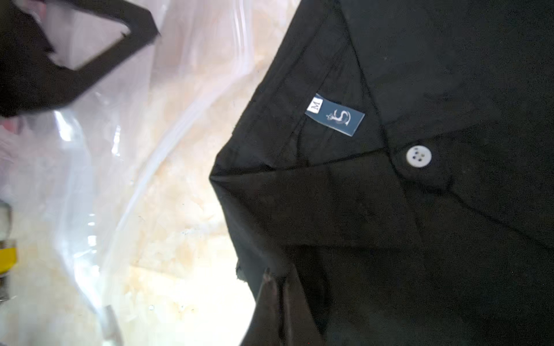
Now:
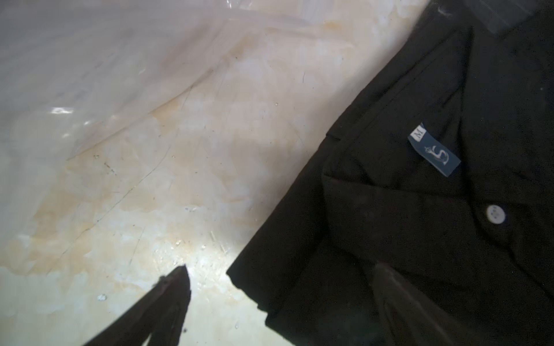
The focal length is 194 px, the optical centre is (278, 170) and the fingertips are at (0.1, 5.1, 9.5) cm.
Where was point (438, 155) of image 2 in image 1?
[339, 118]
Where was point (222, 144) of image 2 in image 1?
[193, 176]
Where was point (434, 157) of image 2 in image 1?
[336, 121]
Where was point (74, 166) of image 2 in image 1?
[125, 223]
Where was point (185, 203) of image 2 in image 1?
[181, 228]
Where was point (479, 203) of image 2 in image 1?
[397, 150]
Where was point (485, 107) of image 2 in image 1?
[383, 46]
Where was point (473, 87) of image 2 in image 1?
[361, 34]
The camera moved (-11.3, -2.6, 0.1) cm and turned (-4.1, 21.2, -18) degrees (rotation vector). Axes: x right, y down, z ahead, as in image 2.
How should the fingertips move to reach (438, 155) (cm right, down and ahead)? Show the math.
In image 1: (339, 118)
Lens distortion: small
Without the rotation = (339, 118) rotated by (4.1, -21.2, 18) degrees = (281, 116)
Parallax in x = 281 - 438 = -157 px
Pixels from centre = 281 - 278 = 3 px
Depth = (focal length * move right - pixels from centre * move ahead) / parallax = (194 * (-11.3) - 3 * 0.1) / (-157) = (-2192.2 - 0.3) / (-157) = -2192.5 / (-157) = 14.0 cm
Right of the camera = (x - centre x) * depth / focal length = (438 - 278) * 14.0 / 194 = 11.5 cm
Down from the camera = (y - centre y) * depth / focal length = (155 - 170) * 14.0 / 194 = -1.1 cm
Offset = (right, down, depth) - fingertips = (11.5, -1.1, 14.0) - (0.1, 5.1, 9.5) = (11.4, -6.2, 4.5) cm
Is that point where the fingertips would close? no
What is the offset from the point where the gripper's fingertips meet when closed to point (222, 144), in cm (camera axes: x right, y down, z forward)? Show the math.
In image 1: (193, 176)
Lens distortion: small
Without the rotation = (193, 176) rotated by (4.1, -21.2, 18) degrees = (91, 114)
Parallax in x = 91 - 222 = -131 px
Pixels from centre = 91 - 278 = -187 px
Depth = (focal length * move right - pixels from centre * move ahead) / parallax = (194 * (-11.3) - (-187) * 0.1) / (-131) = (-2192.2 - (-18.7)) / (-131) = -2173.5 / (-131) = 16.6 cm
Right of the camera = (x - centre x) * depth / focal length = (222 - 278) * 16.6 / 194 = -4.8 cm
Down from the camera = (y - centre y) * depth / focal length = (144 - 170) * 16.6 / 194 = -2.2 cm
Offset = (right, down, depth) - fingertips = (-4.8, -2.2, 16.6) - (0.1, 5.1, 9.5) = (-4.9, -7.3, 7.1) cm
Is that point where the fingertips would close? no
